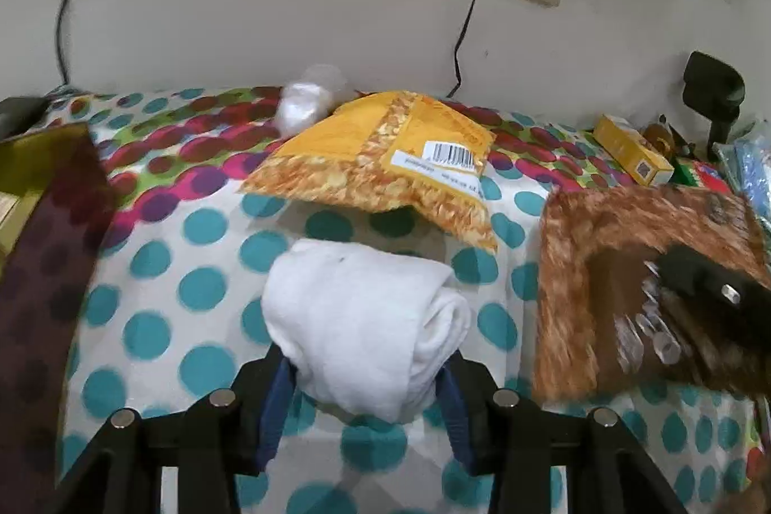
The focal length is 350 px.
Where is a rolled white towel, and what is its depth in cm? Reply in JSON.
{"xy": [364, 323], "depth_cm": 8.8}
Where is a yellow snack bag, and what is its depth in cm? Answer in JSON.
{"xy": [386, 153], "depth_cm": 15.3}
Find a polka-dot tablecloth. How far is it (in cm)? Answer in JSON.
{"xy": [188, 278], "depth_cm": 14.6}
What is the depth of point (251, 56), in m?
0.258
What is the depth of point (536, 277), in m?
0.168
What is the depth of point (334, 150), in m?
0.156
